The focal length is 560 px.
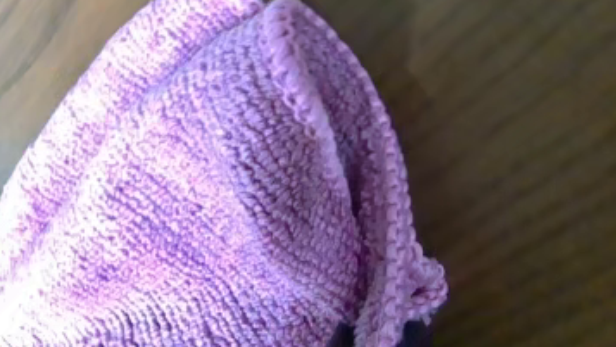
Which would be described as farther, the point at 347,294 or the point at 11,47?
the point at 11,47

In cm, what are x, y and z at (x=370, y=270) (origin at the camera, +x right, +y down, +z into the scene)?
(1.0, 1.6, 9.0)

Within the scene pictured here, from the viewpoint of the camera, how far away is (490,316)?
0.087m

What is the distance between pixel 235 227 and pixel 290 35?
3.4cm

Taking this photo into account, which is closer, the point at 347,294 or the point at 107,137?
the point at 347,294

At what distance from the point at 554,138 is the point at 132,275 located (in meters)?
0.082

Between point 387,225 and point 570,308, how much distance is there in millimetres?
30

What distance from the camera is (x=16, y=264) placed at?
0.145m

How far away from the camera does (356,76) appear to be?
0.092 m

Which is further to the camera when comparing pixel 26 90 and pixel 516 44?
pixel 26 90

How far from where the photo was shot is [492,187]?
8.5 centimetres

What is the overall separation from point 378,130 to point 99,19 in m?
0.080

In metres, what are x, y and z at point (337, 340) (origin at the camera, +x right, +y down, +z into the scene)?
(0.005, 0.024, 0.082)

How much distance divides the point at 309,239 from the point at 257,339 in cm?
2.3

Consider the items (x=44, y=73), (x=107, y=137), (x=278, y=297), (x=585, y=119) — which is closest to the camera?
(x=585, y=119)

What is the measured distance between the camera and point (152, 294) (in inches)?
4.42

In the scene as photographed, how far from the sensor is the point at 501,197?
8.4cm

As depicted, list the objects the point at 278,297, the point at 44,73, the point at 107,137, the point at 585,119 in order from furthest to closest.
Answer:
1. the point at 44,73
2. the point at 107,137
3. the point at 278,297
4. the point at 585,119

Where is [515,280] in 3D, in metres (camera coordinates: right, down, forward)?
(0.032, 0.017, 0.084)

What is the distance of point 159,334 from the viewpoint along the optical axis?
0.112 meters

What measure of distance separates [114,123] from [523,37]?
8.3 cm

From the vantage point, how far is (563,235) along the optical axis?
7.9 centimetres

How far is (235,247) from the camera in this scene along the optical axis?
101 mm
